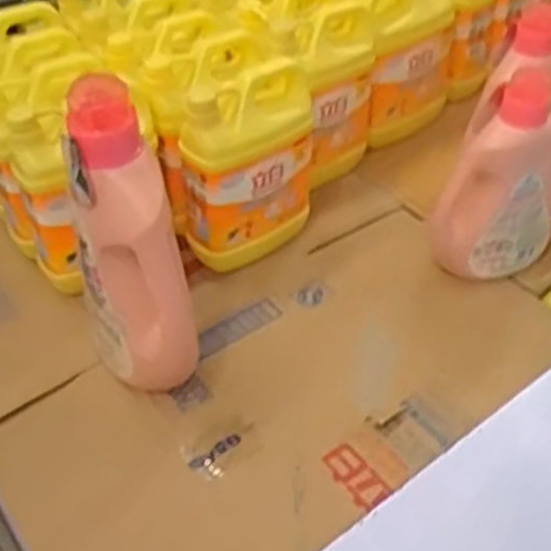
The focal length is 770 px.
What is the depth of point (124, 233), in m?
0.66
